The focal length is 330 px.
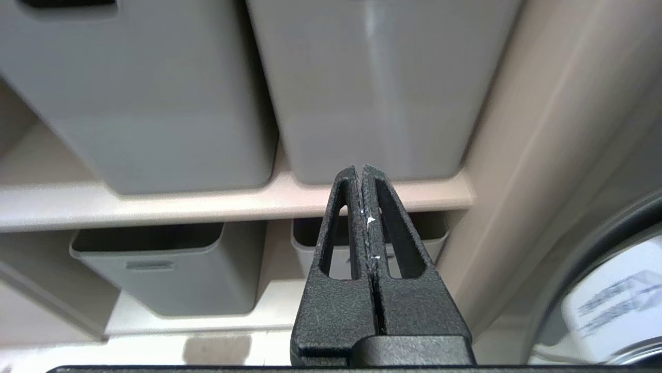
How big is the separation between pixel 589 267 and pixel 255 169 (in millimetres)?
357

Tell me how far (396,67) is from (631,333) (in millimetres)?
264

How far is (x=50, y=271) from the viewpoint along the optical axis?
601 mm

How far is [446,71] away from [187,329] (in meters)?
0.75

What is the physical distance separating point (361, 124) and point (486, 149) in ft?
0.49

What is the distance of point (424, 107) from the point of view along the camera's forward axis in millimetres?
363

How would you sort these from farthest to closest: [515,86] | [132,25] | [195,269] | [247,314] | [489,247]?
[247,314] → [195,269] → [489,247] → [515,86] → [132,25]

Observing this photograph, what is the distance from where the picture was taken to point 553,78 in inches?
10.70

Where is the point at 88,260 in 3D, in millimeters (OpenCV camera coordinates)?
(-397, 122, 546)

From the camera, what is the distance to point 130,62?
1.012 ft

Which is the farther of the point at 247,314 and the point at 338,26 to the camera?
the point at 247,314

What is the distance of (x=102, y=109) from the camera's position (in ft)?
1.15

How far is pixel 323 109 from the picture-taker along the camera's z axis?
0.36 meters

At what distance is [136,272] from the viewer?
575mm

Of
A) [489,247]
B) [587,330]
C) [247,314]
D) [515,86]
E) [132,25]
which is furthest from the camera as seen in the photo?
[247,314]

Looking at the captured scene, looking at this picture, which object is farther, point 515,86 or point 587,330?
point 515,86

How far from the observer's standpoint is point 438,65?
1.062 feet

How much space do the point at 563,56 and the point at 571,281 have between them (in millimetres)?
174

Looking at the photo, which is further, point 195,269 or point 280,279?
point 280,279

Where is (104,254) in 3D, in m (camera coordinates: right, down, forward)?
(-0.366, 0.110, 0.540)

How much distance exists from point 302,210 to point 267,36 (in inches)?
8.87

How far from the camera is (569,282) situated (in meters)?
0.26

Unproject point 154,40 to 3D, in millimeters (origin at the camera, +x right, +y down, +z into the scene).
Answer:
(-154, -128, 293)
